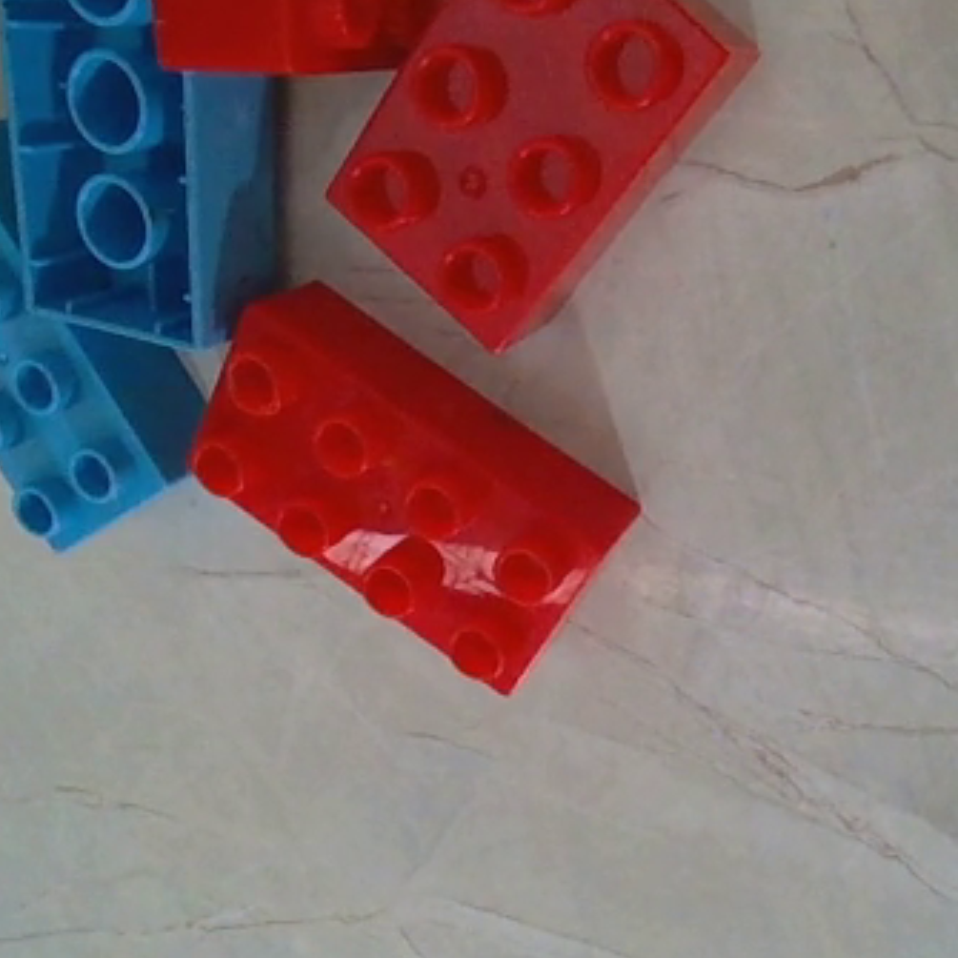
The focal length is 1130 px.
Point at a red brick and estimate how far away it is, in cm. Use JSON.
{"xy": [410, 521], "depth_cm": 16.2}
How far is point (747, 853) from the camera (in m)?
0.195
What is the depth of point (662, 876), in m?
0.204
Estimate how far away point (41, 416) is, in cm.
17.7
